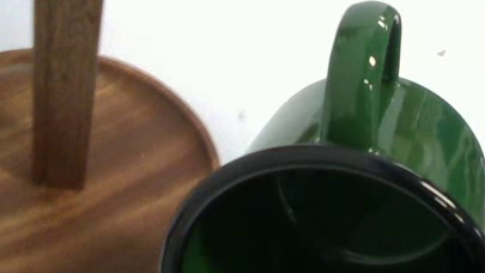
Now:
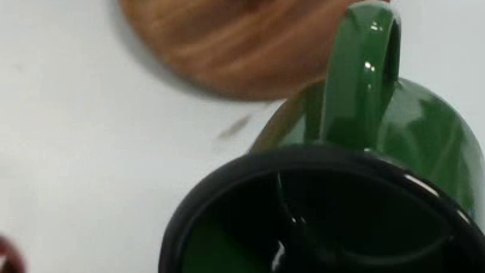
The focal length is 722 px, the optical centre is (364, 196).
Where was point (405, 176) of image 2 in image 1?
moved
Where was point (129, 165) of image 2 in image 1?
out of view
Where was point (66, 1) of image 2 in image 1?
out of view
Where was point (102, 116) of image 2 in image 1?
out of view
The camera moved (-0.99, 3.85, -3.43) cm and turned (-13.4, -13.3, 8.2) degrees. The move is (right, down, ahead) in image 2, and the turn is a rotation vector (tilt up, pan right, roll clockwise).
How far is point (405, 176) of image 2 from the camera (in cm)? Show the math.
Match in image 1: it moved, so can't triangulate
Depth ≈ 15.9 cm
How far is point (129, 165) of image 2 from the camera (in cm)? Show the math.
Match in image 1: out of view, so can't triangulate
Depth ≈ 38.0 cm
